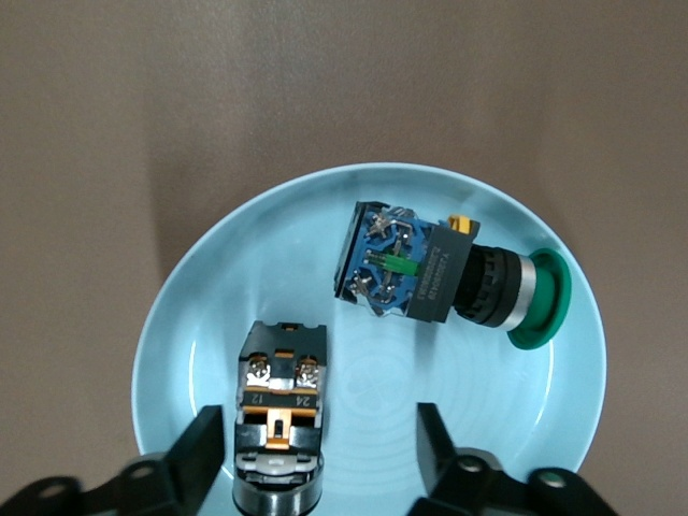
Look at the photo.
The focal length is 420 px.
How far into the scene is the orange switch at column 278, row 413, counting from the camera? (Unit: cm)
14.2
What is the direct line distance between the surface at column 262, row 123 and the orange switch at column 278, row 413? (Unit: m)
0.104
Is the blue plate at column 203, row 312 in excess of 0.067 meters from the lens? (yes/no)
Yes
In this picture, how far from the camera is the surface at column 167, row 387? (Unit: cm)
16.5
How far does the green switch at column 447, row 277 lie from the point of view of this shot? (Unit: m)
0.140
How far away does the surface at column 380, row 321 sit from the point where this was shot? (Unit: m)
0.172
